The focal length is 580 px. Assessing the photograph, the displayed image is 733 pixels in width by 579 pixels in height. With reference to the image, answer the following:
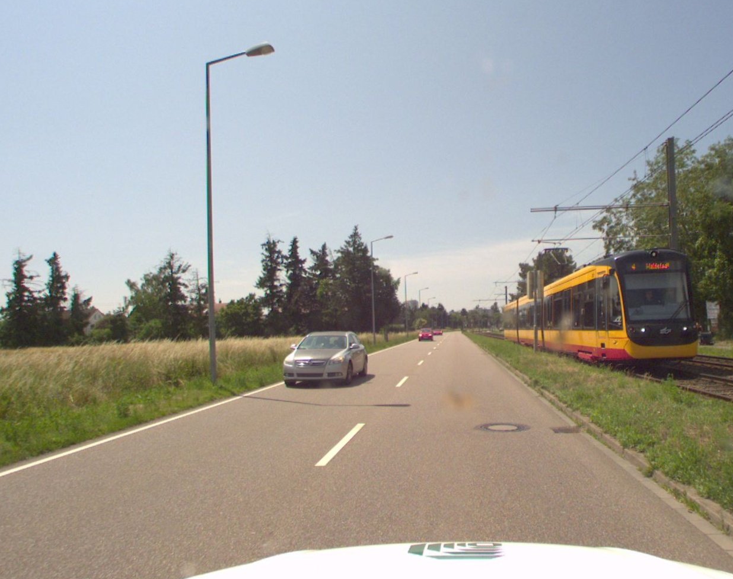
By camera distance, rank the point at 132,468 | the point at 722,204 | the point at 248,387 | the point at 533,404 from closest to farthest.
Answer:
the point at 132,468, the point at 533,404, the point at 248,387, the point at 722,204

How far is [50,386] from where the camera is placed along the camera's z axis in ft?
39.8

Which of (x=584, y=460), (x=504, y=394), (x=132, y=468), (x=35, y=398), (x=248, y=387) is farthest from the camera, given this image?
(x=248, y=387)

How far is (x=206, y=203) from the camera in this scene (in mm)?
15368

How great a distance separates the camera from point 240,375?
17.6 metres

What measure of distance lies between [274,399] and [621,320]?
9.65 metres

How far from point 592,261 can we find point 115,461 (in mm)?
16029

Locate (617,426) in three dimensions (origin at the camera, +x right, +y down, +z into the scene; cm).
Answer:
(335, 180, 717)

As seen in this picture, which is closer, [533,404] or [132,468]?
[132,468]

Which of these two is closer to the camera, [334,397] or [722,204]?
[334,397]

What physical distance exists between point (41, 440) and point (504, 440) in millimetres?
6343

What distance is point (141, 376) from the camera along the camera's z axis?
1498 centimetres

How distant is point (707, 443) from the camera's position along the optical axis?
562cm

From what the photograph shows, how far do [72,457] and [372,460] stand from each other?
3.87 m

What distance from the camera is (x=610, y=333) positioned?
1589cm

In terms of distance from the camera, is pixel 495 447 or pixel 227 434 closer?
pixel 495 447

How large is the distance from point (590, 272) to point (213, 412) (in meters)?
12.0

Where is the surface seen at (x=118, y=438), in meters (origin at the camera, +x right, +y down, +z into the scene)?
(-3.60, 2.22, 9.04)

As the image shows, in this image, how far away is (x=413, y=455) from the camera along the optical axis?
691 cm

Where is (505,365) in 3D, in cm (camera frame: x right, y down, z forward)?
(560, 299, 2214)

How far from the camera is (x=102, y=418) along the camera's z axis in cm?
1029

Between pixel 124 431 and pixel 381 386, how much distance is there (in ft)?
24.3

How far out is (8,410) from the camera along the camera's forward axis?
979cm
